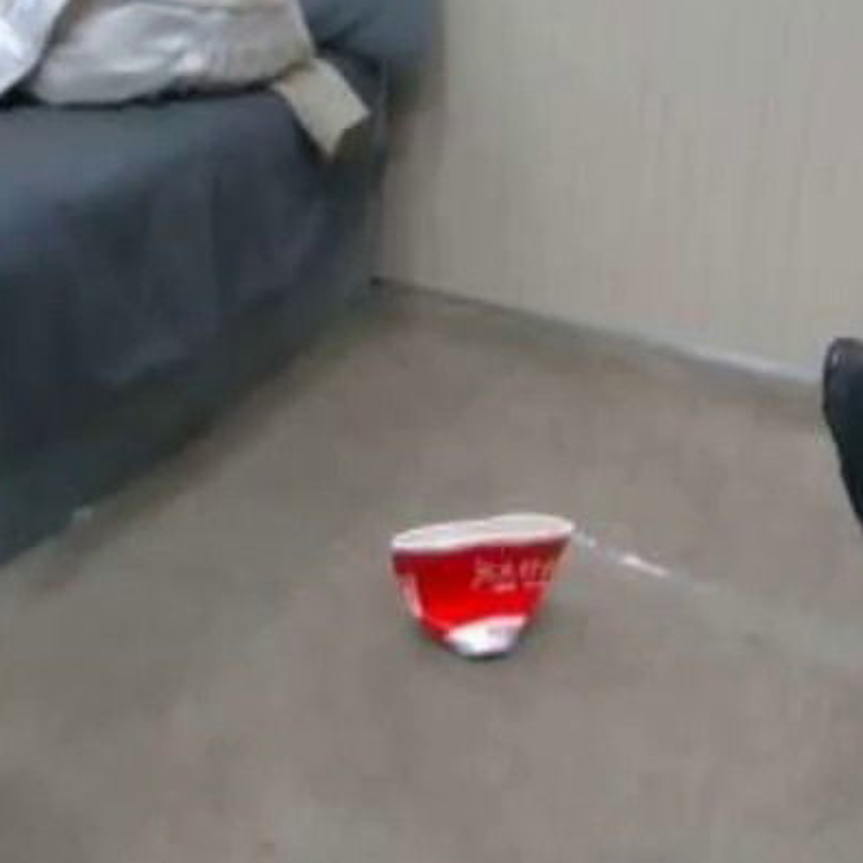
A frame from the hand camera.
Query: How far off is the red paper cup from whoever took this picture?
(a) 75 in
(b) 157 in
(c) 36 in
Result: (c) 36 in
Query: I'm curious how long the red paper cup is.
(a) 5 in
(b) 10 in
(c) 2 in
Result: (a) 5 in
